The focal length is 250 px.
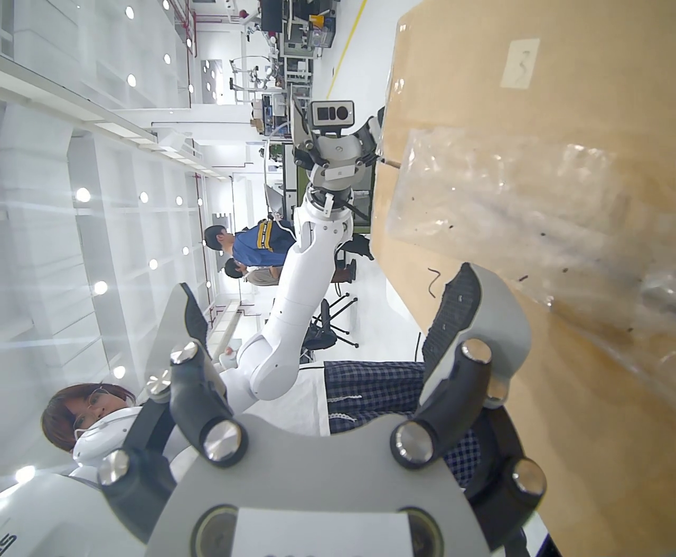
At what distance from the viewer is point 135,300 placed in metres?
4.44

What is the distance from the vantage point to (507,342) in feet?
0.24

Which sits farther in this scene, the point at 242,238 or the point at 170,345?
the point at 242,238

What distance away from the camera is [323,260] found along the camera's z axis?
1.373 feet

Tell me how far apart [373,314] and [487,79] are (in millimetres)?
2496

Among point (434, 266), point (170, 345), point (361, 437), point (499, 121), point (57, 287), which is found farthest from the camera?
point (57, 287)

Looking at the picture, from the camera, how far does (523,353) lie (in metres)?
0.07

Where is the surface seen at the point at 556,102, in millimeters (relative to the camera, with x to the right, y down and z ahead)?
(88, -64, 88)

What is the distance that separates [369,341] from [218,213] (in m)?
5.33

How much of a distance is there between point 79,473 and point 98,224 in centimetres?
509.6

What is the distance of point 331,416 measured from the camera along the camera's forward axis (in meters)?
0.61

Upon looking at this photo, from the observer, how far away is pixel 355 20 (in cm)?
247.5

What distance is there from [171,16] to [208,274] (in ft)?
18.97

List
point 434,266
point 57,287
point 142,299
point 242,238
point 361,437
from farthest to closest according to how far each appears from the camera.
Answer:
point 142,299 > point 57,287 > point 242,238 > point 434,266 > point 361,437

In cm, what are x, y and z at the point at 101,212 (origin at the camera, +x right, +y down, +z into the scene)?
(-370.7, -88.7, 392.7)

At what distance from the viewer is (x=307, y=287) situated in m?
0.43

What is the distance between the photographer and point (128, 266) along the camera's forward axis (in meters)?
4.35

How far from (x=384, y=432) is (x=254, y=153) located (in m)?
6.51

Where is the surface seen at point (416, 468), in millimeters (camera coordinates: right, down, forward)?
(18, 43, 51)

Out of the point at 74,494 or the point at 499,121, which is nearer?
the point at 499,121

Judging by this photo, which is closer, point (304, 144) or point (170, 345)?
point (170, 345)

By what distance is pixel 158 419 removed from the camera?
0.07m

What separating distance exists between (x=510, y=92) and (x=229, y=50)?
7.05 meters
